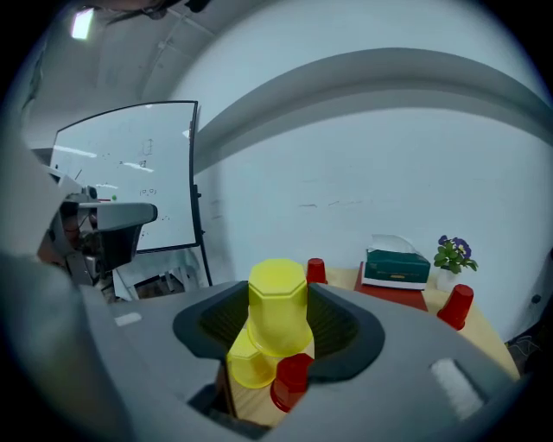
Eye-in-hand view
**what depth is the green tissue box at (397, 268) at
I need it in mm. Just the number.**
223

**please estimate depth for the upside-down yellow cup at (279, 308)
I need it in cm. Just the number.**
8.6

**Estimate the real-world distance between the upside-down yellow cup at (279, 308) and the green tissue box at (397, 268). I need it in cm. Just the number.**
30.0

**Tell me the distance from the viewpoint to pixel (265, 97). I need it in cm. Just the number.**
44.7

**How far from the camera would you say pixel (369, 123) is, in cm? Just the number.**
35.4

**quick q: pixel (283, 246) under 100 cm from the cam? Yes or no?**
yes

